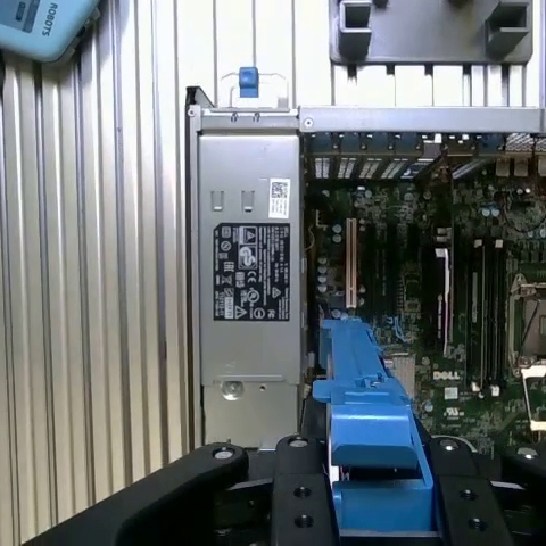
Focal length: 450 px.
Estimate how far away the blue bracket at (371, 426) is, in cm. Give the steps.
Actual span ≈ 2.1 cm
Opposite edges: (330, 434), (413, 418)
Span in the image = √((413 − 330)² + (434 − 418)²) = 85 px
Depth = focal length × actual span ÷ span in the image = 450 × 2.1 ÷ 85 = 11.1 cm
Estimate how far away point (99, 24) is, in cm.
46.1
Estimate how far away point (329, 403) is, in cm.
13.7
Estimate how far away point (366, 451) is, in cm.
10.5
